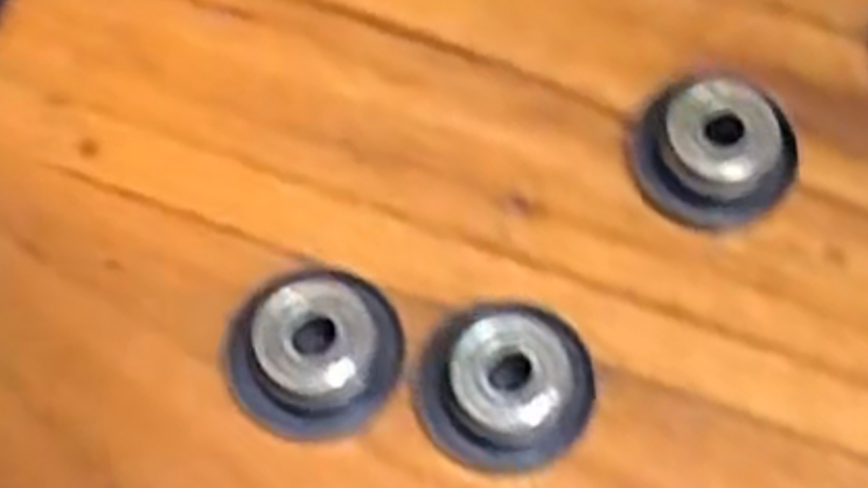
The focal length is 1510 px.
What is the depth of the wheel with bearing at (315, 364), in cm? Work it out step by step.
Opposite edges: (225, 357), (404, 357)
True size ≈ 3.3 cm
Apparent size = 404 − 225 = 179 px
Depth = focal length × true size ÷ apparent size = 1510 × 3.3 ÷ 179 = 27.8 cm
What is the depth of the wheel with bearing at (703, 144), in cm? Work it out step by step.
Opposite edges: (630, 153), (798, 153)
True size ≈ 3.3 cm
Apparent size = 798 − 630 = 168 px
Depth = focal length × true size ÷ apparent size = 1510 × 3.3 ÷ 168 = 29.7 cm
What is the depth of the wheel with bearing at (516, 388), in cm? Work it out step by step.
Opposite edges: (415, 388), (595, 388)
True size ≈ 3.3 cm
Apparent size = 595 − 415 = 180 px
Depth = focal length × true size ÷ apparent size = 1510 × 3.3 ÷ 180 = 27.7 cm
